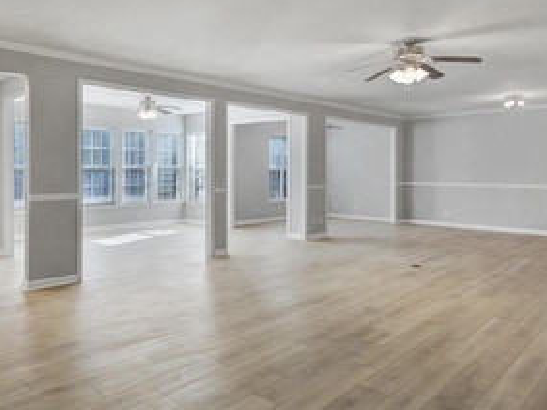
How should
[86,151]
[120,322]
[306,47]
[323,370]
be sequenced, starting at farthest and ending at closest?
1. [86,151]
2. [306,47]
3. [120,322]
4. [323,370]

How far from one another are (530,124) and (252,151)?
18.8 ft

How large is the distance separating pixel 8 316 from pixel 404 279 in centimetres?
432

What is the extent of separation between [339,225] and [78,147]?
7.04 meters

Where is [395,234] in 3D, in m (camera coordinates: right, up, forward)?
(2.23, -0.49, 9.50)

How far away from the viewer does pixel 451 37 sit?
4.67 meters

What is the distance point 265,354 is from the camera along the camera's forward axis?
3.32m

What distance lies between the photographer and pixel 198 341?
11.4 feet

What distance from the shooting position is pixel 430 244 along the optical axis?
846cm

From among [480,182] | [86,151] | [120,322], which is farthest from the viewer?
[480,182]

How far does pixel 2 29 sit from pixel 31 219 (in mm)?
1950

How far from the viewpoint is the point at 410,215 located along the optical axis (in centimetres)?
1166

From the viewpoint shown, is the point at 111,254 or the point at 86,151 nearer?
the point at 111,254

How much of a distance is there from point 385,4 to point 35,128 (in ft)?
11.8

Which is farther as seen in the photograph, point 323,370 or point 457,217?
point 457,217

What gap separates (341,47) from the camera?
4.92 metres

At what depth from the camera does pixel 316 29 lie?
4269mm

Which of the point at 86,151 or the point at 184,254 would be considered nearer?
the point at 184,254

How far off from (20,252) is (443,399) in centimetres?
603

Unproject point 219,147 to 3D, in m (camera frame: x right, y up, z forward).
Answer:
(-0.88, 0.90, 6.70)

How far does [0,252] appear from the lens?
6306mm

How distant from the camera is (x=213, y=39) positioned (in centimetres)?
441

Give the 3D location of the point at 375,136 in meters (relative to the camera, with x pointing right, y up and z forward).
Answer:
(2.35, 1.78, 11.55)
